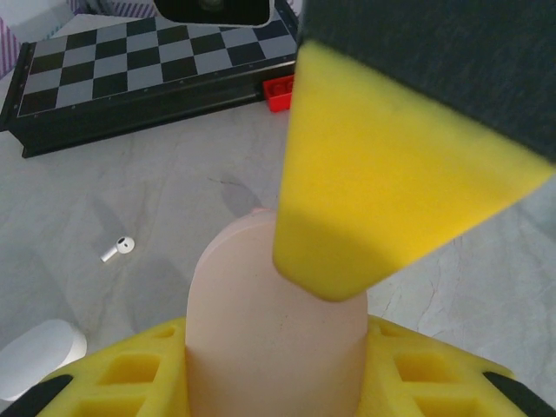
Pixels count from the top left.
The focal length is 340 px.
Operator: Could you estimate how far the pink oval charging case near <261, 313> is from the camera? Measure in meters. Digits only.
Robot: 0.071
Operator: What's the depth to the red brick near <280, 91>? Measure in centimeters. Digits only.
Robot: 38.2
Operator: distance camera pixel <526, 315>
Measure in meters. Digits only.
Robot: 0.246
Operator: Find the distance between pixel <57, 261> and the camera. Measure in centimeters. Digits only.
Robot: 30.6
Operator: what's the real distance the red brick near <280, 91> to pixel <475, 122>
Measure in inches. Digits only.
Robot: 14.3
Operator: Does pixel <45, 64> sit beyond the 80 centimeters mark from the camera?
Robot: No.
